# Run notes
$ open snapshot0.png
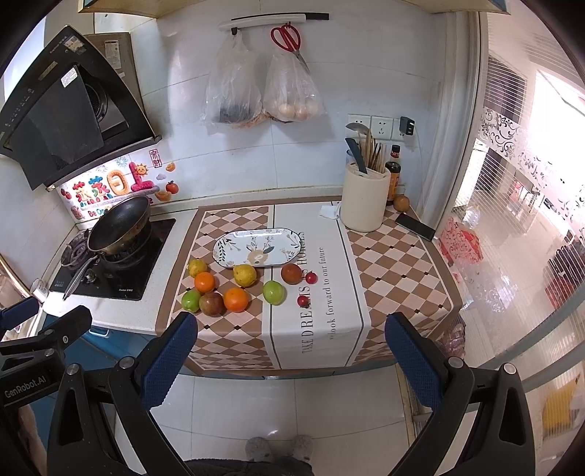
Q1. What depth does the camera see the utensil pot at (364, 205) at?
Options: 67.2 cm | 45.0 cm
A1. 67.2 cm

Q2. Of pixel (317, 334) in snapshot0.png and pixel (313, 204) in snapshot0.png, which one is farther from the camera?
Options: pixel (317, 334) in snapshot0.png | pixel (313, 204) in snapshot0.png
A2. pixel (313, 204) in snapshot0.png

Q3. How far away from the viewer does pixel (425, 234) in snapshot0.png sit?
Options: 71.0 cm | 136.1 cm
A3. 71.0 cm

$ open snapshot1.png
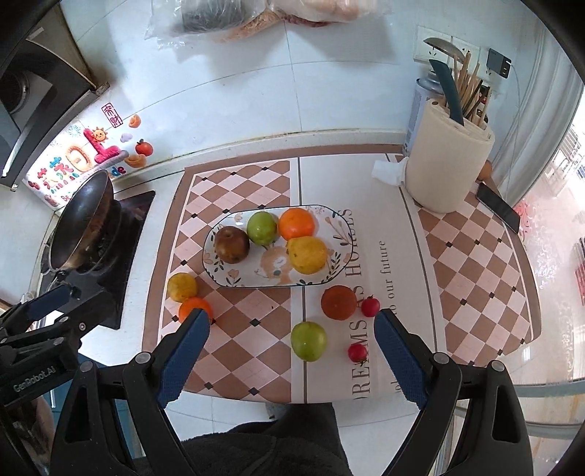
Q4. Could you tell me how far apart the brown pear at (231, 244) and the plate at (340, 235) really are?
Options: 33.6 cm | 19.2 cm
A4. 19.2 cm

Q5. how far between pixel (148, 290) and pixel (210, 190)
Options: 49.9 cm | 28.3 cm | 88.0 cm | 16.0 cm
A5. 28.3 cm

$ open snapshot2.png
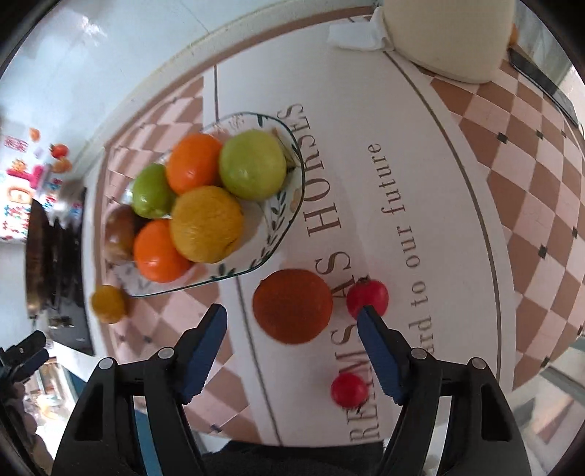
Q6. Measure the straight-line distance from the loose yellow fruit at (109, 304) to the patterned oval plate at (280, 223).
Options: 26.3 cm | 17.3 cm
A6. 26.3 cm

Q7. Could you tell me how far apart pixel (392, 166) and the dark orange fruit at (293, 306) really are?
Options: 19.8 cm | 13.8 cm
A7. 13.8 cm

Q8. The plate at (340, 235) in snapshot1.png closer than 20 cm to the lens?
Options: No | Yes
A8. No

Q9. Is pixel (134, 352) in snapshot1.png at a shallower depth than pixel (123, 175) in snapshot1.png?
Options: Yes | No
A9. Yes

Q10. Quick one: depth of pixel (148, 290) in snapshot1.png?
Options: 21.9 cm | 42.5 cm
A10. 42.5 cm

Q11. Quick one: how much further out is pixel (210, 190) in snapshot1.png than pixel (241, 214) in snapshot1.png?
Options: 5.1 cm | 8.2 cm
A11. 8.2 cm

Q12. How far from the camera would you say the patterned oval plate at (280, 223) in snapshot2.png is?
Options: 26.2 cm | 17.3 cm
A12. 17.3 cm

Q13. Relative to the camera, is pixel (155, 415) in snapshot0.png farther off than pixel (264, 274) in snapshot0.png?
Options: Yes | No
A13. Yes

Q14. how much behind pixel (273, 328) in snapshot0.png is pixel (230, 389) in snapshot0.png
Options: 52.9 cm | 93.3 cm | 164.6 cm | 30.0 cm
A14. 52.9 cm

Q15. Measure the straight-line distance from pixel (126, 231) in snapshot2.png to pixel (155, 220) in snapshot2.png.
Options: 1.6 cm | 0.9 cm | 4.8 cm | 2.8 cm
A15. 4.8 cm

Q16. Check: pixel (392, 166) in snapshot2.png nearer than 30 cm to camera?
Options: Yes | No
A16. Yes

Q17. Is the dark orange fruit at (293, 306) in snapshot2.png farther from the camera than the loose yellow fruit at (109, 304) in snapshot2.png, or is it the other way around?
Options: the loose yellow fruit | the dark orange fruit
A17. the loose yellow fruit

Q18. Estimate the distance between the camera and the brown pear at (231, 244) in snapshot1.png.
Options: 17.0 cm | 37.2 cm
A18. 37.2 cm

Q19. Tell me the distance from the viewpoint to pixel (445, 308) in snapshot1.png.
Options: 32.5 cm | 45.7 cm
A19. 32.5 cm

